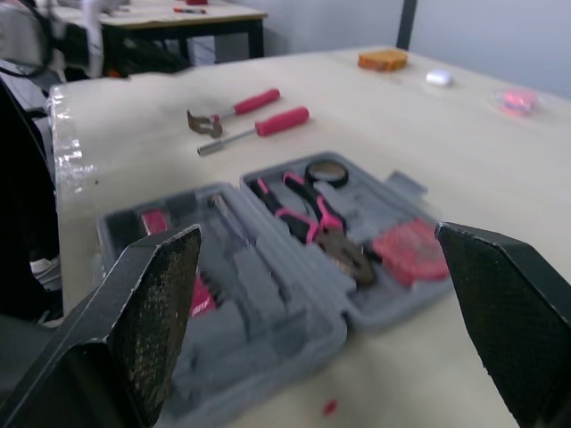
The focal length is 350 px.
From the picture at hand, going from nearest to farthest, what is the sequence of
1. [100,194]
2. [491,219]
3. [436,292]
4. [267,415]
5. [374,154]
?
[267,415] → [436,292] → [491,219] → [100,194] → [374,154]

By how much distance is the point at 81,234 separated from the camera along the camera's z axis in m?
0.307

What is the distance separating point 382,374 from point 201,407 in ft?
0.337

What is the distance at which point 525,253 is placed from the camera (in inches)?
2.78

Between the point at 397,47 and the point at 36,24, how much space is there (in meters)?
0.800

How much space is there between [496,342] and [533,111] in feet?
1.943

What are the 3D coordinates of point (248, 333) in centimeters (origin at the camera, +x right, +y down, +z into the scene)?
(-2.3, 7.3, 21.3)

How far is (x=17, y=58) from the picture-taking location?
0.333 metres

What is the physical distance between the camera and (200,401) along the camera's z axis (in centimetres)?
17.7

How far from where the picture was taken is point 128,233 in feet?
0.965

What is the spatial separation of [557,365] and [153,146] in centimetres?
44.4

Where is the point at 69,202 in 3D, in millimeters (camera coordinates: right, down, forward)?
(-216, -10, 348)

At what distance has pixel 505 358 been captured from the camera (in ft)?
0.232

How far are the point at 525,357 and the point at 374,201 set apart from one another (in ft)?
0.850

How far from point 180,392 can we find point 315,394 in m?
0.073

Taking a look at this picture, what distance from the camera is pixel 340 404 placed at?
190 millimetres

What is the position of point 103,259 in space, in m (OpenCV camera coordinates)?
(-0.141, 0.036, 0.270)

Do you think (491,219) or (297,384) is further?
(491,219)

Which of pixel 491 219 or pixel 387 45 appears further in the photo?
pixel 387 45

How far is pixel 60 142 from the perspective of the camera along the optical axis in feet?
1.492

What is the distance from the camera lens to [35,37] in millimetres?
336

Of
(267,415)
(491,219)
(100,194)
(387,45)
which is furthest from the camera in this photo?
(387,45)

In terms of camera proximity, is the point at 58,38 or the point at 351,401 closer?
the point at 351,401
